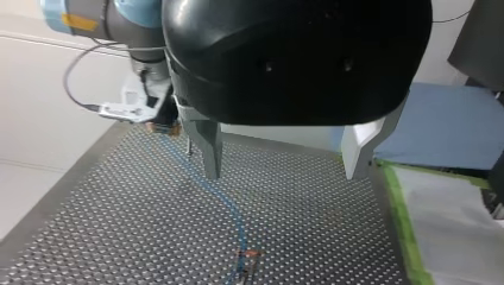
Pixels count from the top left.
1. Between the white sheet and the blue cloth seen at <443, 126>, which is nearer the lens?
Pretty sure it's the white sheet.
